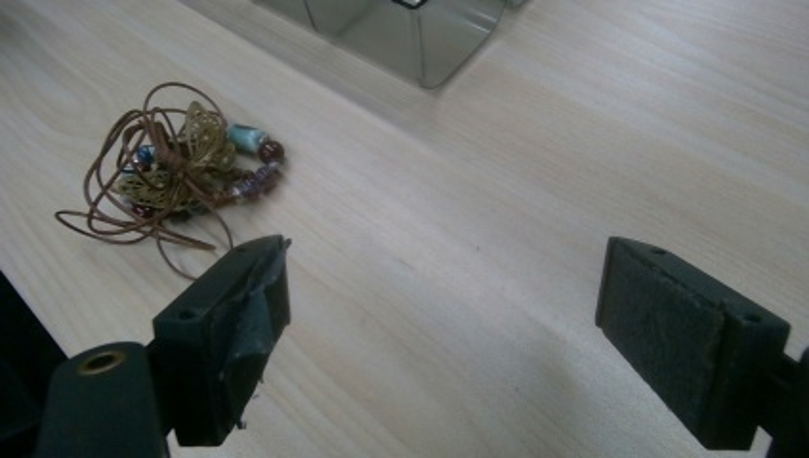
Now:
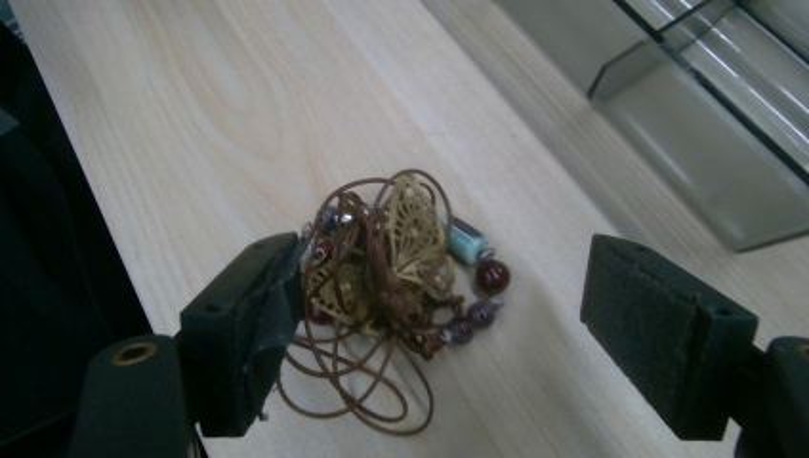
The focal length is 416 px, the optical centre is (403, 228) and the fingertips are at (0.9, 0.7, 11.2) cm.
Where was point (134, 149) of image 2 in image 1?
out of view
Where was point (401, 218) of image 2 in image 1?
[195, 133]
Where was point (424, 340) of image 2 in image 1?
[218, 197]
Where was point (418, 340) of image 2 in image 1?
[215, 198]
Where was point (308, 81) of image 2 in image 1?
[127, 83]
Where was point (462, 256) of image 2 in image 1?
[247, 148]
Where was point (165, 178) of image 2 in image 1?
[13, 173]
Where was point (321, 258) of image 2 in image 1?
[137, 172]
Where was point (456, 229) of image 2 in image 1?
[237, 129]
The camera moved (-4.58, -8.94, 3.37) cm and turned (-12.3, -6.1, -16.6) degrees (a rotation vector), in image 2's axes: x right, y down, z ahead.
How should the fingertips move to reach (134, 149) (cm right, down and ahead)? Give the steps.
Match in image 1: out of view, so can't triangulate
Estimated depth ≈ 15.3 cm
Right of the camera = (x - centre x) · depth / focal length = (134 - 403) · 15.3 / 416 = -9.9 cm
Down from the camera = (y - centre y) · depth / focal length = (149 - 228) · 15.3 / 416 = -2.9 cm
Offset = (right, down, depth) - fingertips = (-9.9, -2.9, 15.3) - (0.9, 0.7, 11.2) = (-10.8, -3.6, 4.1) cm
Would the fingertips close on that exact spot? no
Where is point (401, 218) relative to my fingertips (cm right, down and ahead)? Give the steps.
Match in image 1: (195, 133)
Lens distortion: small
Corrected for the turn = (195, 133) rotated by (12.3, 6.1, 16.6) degrees = (281, -13)
Shift in y = -13 - 218 = -231 px
Pixels from centre = -13 - 228 = -241 px
Depth = (focal length · move down - pixels from centre · move ahead) / shift = (416 · (-8.94) - (-241) · 3.37) / (-231) = (-3719.04 - (-812.17)) / (-231) = -2906.87 / (-231) = 12.6 cm
Right of the camera = (x - centre x) · depth / focal length = (401 - 403) · 12.6 / 416 = -0.1 cm
Down from the camera = (y - centre y) · depth / focal length = (218 - 228) · 12.6 / 416 = -0.3 cm
Offset = (right, down, depth) - fingertips = (-0.1, -0.3, 12.6) - (0.9, 0.7, 11.2) = (-1.0, -1.0, 1.4) cm
Would the fingertips close on that exact spot? no
